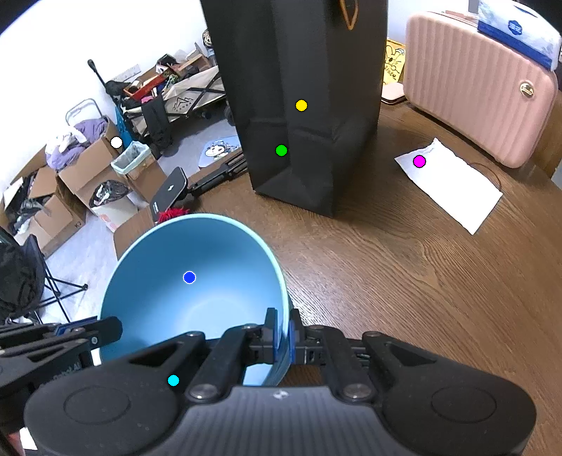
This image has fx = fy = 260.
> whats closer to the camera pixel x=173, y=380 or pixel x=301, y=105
pixel x=173, y=380
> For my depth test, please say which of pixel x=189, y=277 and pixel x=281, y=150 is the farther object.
pixel x=281, y=150
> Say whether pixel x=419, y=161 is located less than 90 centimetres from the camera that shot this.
yes
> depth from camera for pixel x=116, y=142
about 142.5 centimetres
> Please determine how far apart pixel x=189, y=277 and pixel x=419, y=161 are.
about 38.8 centimetres
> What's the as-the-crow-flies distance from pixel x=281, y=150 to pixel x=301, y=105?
about 7.9 centimetres
